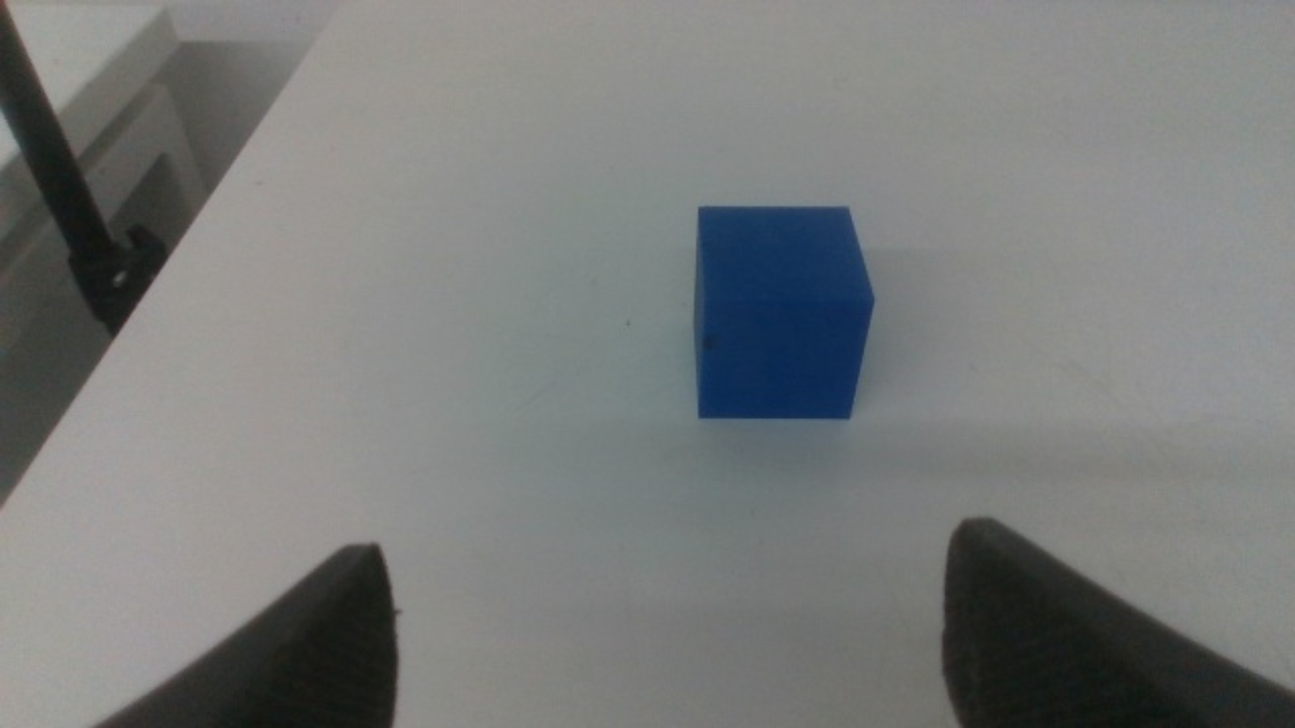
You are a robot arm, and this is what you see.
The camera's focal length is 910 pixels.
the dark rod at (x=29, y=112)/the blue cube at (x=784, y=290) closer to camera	the blue cube
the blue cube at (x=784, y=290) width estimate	4.9 centimeters
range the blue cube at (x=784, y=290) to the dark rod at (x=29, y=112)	35.8 centimeters
